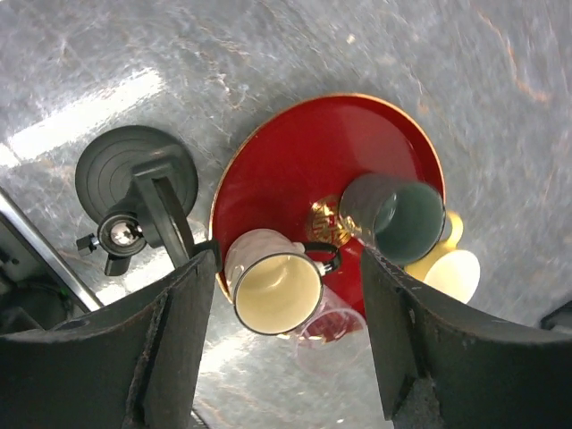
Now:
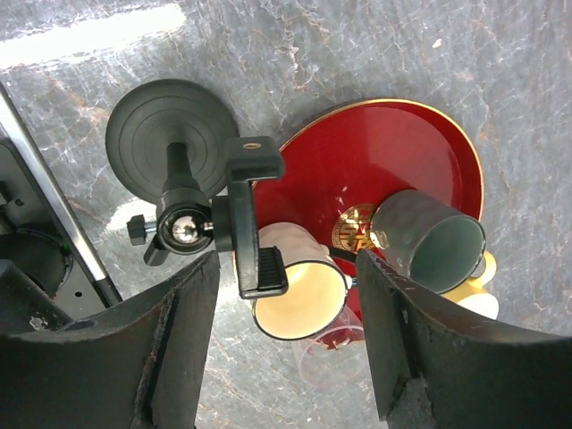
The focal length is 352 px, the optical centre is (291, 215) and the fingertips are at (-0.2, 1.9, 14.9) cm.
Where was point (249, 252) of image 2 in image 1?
[170, 239]
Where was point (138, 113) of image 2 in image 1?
[97, 161]
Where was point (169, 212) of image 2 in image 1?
[104, 223]
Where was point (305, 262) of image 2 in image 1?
[270, 256]
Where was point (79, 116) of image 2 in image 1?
[51, 176]
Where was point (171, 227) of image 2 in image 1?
[109, 235]
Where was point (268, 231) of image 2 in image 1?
[241, 240]
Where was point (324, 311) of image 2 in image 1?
[306, 302]
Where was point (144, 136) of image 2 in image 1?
[107, 180]
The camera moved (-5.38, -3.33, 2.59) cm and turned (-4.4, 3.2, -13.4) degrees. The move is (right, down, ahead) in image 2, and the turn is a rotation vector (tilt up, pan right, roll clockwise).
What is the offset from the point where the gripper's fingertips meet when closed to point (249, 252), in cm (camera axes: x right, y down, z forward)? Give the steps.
Match in image 1: (170, 239)
Lens distortion: small
With the camera's turn undone = (170, 239) rotated by (4.4, -3.2, 13.4) degrees = (148, 181)
Parallax in x = 148 - 249 = -101 px
Pixels from centre = 148 - 291 = -143 px
Depth = (focal length * move right - pixels from centre * move ahead) / parallax = (352 * (-5.38) - (-143) * 2.59) / (-101) = (-1893.76 - (-370.37)) / (-101) = -1523.39 / (-101) = 15.1 cm
Right of the camera = (x - centre x) * depth / focal length = (249 - 291) * 15.1 / 352 = -1.8 cm
Down from the camera = (y - centre y) * depth / focal length = (252 - 215) * 15.1 / 352 = 1.6 cm
Offset = (right, down, depth) - fingertips = (-1.8, 1.6, 15.1) - (-0.2, 1.9, 14.9) = (-1.6, -0.3, 0.2) cm
Between the fingers? yes
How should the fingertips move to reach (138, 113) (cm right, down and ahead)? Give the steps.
Match in image 1: (97, 161)
Lens distortion: small
With the camera's turn undone = (97, 161) rotated by (4.4, -3.2, 13.4) degrees = (89, 82)
Parallax in x = 89 - 138 = -49 px
Pixels from centre = 89 - 291 = -202 px
Depth = (focal length * move right - pixels from centre * move ahead) / parallax = (352 * (-5.38) - (-202) * 2.59) / (-49) = (-1893.76 - (-523.18)) / (-49) = -1370.58 / (-49) = 28.0 cm
Right of the camera ~ -12.3 cm
Down from the camera ~ -8.2 cm
Offset = (right, down, depth) - fingertips = (-12.3, -8.2, 28.0) - (-0.2, 1.9, 14.9) = (-12.1, -10.1, 13.1) cm
Between the fingers? no
